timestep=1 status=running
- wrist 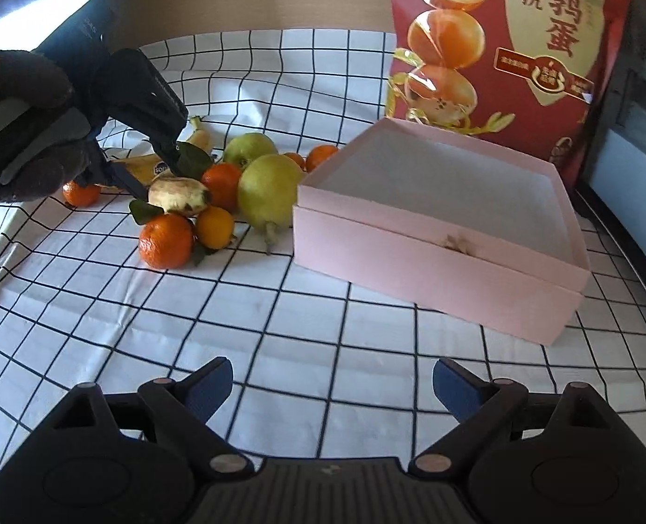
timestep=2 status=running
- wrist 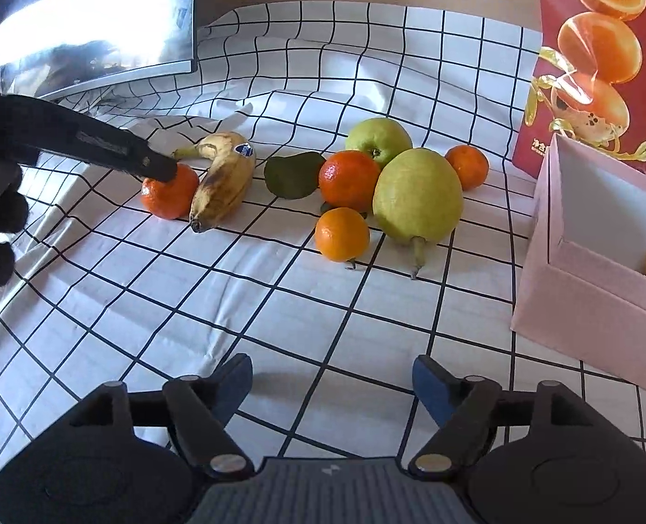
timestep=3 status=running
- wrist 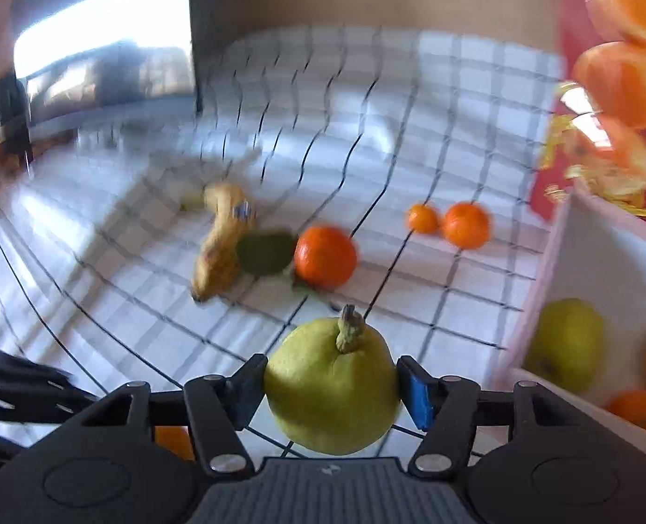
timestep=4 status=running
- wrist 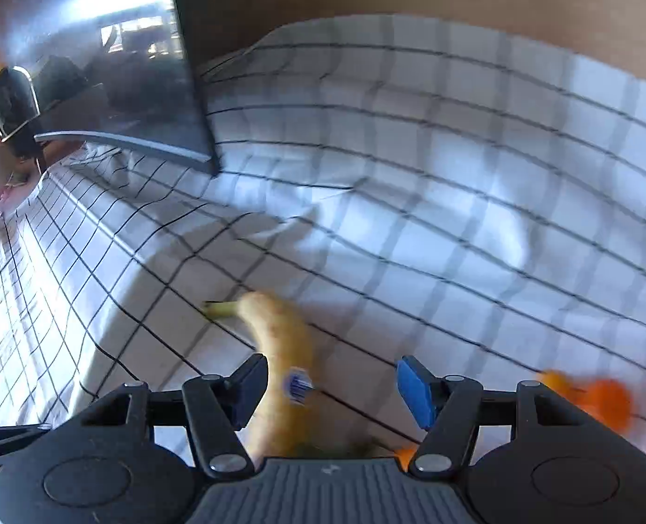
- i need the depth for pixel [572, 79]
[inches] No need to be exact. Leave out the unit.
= 6
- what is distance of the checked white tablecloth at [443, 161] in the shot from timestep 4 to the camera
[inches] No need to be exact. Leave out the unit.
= 9
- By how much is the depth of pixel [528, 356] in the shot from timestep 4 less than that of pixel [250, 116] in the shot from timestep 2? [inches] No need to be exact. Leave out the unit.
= 7
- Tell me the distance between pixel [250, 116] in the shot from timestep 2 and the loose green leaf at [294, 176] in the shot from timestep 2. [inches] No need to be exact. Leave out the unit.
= 7
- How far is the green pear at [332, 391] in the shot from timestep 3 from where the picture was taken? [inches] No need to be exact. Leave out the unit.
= 4
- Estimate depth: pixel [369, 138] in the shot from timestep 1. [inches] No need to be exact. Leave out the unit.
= 13
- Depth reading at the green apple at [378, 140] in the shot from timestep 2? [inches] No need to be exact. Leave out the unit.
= 10
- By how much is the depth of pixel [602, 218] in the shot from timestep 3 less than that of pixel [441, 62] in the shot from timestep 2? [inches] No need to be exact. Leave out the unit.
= 5
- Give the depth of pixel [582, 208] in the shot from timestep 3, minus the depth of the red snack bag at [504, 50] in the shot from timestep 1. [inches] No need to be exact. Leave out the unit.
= -2
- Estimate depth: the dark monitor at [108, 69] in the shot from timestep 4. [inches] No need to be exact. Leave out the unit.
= 9
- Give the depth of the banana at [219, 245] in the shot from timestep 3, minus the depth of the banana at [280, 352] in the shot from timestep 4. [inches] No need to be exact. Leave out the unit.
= 2
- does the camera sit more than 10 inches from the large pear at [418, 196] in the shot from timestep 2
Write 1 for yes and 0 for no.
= 0
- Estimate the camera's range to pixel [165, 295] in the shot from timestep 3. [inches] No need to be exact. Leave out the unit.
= 11
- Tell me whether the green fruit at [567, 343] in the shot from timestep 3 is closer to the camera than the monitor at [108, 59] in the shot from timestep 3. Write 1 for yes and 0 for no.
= 1
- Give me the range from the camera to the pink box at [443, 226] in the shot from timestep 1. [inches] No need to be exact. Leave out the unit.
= 8
